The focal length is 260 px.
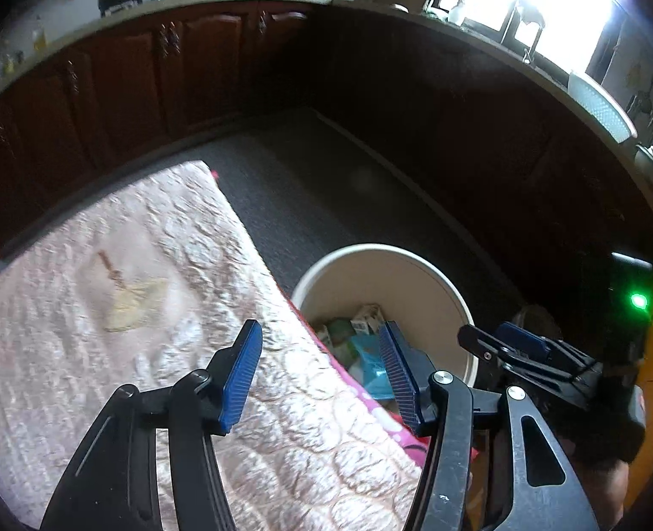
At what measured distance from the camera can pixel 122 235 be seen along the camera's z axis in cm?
21.5

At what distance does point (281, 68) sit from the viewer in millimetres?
1067

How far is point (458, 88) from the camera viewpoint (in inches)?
28.07

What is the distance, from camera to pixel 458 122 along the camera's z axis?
2.623 feet

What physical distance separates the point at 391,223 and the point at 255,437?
1.009m

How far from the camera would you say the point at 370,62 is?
3.067ft

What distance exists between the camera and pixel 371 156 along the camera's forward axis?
1287mm

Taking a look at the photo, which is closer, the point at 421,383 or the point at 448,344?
the point at 421,383

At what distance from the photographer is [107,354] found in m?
0.153

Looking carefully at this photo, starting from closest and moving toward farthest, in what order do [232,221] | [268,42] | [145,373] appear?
[145,373] < [232,221] < [268,42]

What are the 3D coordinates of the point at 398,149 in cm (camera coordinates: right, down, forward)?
(33.6, -54.0, 111.4)

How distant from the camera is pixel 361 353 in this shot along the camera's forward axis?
0.418 metres

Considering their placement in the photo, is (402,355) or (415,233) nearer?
(402,355)

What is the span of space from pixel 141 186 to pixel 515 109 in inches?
39.72

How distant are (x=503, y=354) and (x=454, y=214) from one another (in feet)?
3.458

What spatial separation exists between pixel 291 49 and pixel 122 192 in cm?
125.8

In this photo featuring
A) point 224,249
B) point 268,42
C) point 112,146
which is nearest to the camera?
point 224,249

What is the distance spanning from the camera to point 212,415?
0.063 metres

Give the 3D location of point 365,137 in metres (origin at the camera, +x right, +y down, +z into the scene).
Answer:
(0.205, -0.659, 1.236)

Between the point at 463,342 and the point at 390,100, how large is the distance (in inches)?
45.77

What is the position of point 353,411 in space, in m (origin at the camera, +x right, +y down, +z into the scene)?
(0.019, 0.098, 0.156)

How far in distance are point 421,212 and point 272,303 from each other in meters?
1.073

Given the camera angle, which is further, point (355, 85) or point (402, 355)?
point (355, 85)
